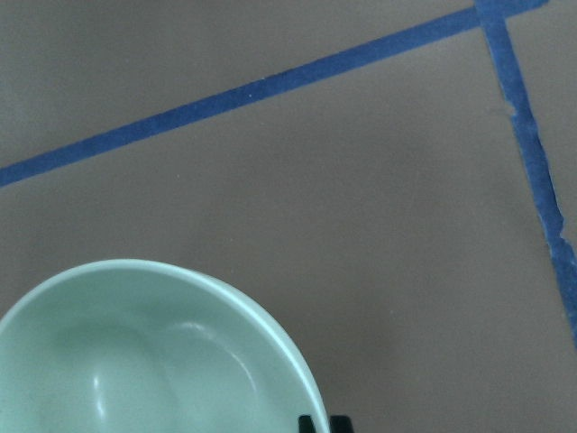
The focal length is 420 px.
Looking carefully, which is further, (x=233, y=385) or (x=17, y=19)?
(x=17, y=19)

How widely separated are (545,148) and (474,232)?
47mm

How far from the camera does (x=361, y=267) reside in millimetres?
197

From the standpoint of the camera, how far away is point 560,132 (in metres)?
0.181

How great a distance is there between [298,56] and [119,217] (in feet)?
0.403

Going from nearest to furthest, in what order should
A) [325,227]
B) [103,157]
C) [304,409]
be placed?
[304,409] < [325,227] < [103,157]

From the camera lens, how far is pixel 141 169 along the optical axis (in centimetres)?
21.6

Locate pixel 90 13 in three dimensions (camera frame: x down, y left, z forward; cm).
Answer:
(-10.6, 10.5, 22.0)

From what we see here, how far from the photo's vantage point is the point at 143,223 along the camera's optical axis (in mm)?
216

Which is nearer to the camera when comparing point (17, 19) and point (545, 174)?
point (545, 174)

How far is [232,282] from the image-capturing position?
20.8cm

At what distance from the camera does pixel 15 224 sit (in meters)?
0.229

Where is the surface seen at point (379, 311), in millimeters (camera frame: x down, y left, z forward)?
(45, -42, 195)

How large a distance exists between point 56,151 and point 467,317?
0.224 m

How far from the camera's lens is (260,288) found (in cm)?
20.5

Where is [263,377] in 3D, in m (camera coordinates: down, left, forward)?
(0.072, 0.012, 0.185)

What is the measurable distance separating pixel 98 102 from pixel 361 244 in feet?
0.509

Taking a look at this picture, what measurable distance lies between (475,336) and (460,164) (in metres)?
0.078

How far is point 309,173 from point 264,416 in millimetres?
112

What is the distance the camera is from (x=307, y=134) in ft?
0.656

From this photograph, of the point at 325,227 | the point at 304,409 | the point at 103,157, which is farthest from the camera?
the point at 103,157

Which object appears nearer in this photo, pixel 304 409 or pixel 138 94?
pixel 304 409

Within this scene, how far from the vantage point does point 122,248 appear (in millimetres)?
218
